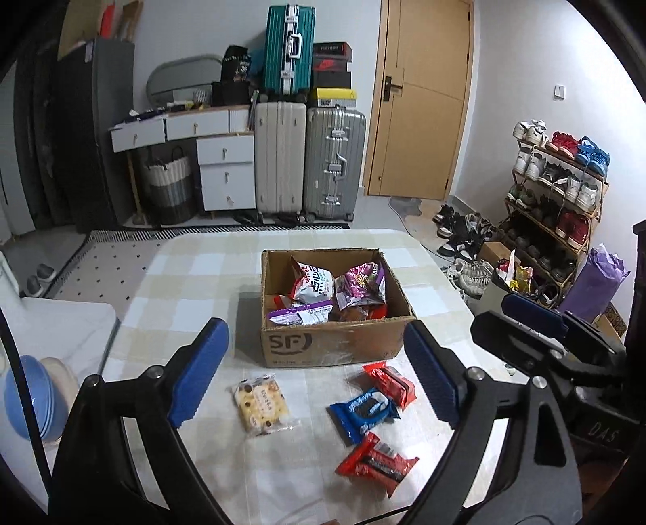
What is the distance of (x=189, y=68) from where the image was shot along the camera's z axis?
4.530 ft

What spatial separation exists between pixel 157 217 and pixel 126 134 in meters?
0.759

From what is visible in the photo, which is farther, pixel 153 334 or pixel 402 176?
pixel 402 176

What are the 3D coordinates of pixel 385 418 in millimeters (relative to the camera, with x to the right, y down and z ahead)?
(104, 245, 302)

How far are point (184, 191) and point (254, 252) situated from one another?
1.466 meters

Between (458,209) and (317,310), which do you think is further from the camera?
(458,209)

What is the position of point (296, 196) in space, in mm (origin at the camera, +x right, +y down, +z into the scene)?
(-147, -416, 1747)

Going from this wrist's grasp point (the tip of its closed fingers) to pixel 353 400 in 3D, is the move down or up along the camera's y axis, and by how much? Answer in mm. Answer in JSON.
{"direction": "down", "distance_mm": 179}

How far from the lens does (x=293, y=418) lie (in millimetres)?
303

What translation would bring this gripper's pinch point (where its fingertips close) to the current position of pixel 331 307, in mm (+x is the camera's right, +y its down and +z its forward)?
(24, 51, 266)

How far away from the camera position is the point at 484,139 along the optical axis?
6.485 ft

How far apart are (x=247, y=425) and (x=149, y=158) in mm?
1995

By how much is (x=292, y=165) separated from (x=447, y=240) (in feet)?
4.554

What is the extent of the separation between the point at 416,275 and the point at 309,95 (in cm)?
151.4

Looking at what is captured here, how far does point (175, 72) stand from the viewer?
4.505 ft

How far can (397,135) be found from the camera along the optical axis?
2141 millimetres

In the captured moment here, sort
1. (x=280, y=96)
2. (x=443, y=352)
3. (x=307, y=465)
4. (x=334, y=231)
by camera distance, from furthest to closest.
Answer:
(x=280, y=96) → (x=334, y=231) → (x=307, y=465) → (x=443, y=352)

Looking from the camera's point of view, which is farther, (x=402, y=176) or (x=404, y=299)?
(x=402, y=176)

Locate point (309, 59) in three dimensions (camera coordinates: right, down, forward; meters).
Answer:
(-0.051, -1.317, 1.287)

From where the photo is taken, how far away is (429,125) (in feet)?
6.915

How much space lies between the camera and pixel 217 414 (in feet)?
0.963

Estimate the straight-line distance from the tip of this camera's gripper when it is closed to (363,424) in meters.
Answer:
0.260

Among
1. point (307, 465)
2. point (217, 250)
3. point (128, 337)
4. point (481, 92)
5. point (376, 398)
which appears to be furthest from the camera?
point (481, 92)

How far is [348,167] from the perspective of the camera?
5.436 feet

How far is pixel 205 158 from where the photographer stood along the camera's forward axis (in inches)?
58.62

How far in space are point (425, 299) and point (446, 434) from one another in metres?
0.319

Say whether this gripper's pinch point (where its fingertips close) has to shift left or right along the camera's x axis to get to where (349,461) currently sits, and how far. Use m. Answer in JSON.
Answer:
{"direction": "right", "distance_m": 0.044}
